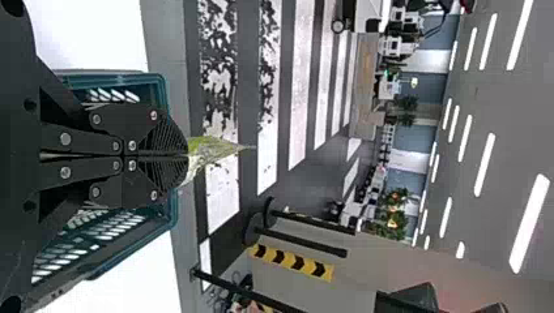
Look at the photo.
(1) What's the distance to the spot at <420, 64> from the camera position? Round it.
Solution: 12.6 m
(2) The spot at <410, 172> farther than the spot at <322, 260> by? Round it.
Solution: 11.4 m
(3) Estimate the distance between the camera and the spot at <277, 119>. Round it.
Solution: 2.8 m
